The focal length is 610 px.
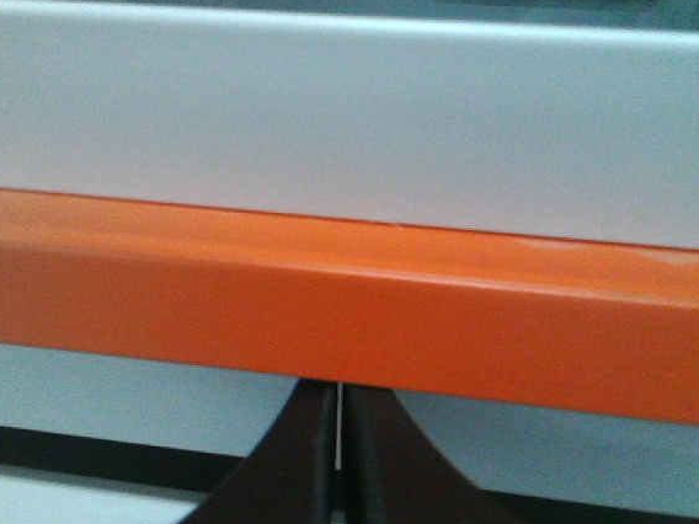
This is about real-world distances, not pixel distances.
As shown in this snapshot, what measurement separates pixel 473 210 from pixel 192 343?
0.184 ft

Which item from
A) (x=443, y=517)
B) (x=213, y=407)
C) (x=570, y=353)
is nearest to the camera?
(x=443, y=517)

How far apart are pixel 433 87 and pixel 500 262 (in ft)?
0.10

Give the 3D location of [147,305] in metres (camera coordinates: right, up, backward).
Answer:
(-0.035, -0.008, -0.106)

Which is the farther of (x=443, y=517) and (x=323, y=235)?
(x=323, y=235)

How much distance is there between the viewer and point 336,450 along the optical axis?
0.11 metres

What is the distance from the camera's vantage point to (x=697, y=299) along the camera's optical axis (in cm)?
9.7

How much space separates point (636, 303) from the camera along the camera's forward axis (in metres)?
0.10

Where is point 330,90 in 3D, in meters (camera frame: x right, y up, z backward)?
(-0.003, 0.030, -0.106)

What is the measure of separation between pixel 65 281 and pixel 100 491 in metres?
0.09

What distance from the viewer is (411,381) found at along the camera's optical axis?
0.10 m

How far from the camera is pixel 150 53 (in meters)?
0.11

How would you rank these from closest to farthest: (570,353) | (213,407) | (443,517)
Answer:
(443,517)
(570,353)
(213,407)

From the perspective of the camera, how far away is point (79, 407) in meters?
0.16

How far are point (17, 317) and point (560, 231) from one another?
99mm

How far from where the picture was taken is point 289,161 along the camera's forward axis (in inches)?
4.50

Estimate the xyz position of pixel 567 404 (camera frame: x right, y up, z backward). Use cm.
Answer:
(3.6, -2.3, -10.2)

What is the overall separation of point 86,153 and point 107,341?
3.5cm

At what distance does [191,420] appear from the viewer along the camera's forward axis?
0.16 meters

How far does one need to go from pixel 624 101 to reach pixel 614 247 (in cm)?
2.6

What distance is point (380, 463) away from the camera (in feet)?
0.27

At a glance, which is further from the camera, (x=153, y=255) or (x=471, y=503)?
(x=153, y=255)
